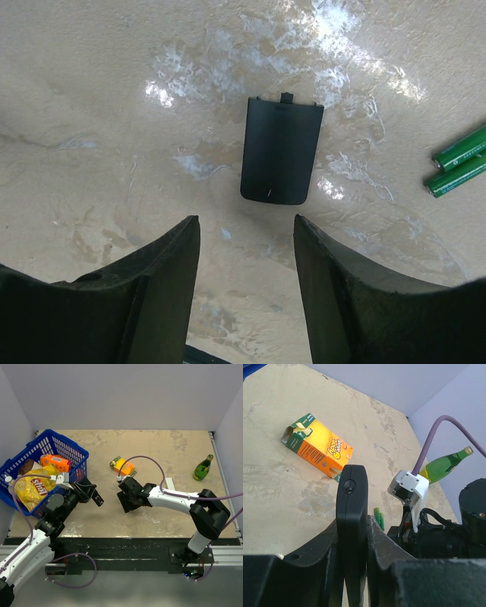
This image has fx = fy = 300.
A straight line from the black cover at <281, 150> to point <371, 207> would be 6cm long.
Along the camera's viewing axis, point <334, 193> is 17cm out.
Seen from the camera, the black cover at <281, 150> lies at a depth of 16cm.
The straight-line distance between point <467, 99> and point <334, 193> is 8cm.
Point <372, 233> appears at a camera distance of 18cm.
